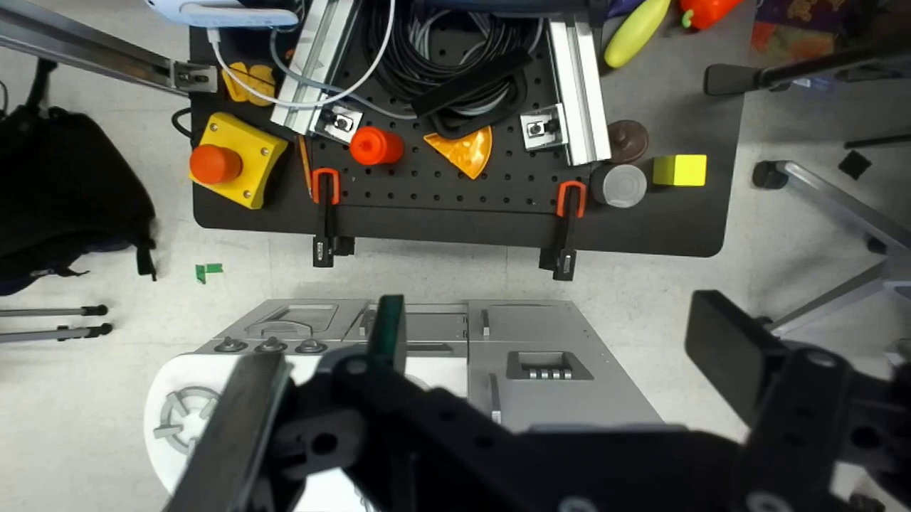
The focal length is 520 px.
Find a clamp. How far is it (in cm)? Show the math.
Location: (558, 257)
Edge pixels: (554, 280), (570, 181)
Apparent size = √((570 - 554)² + (280 - 181)²) = 100 px
Actual size ≈ 10.7 cm
Depth = focal length · actual size / apparent size = 520 · 10.7 / 100 = 55.6 cm
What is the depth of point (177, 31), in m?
1.26
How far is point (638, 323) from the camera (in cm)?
136.2
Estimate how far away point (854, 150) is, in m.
1.28
